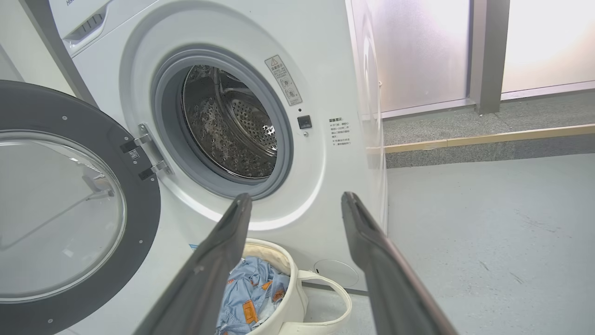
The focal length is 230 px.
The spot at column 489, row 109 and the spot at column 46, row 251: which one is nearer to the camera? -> the spot at column 46, row 251
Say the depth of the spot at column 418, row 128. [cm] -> ~109.8 cm
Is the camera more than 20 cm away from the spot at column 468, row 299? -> yes
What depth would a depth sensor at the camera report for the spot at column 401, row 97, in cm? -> ~123.8 cm
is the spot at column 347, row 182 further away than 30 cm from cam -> yes
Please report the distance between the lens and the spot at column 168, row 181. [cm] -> ~61.4 cm
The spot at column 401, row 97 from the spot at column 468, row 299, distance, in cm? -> ~101.0 cm
